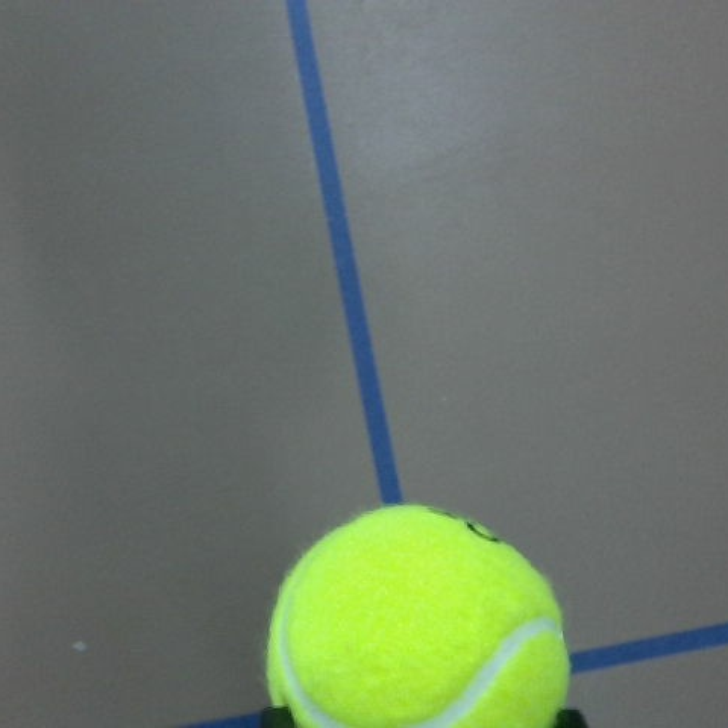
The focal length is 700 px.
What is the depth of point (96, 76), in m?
0.38
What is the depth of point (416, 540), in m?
0.15
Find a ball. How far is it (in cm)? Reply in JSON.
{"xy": [413, 621], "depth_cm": 13.7}
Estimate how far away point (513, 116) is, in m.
0.37
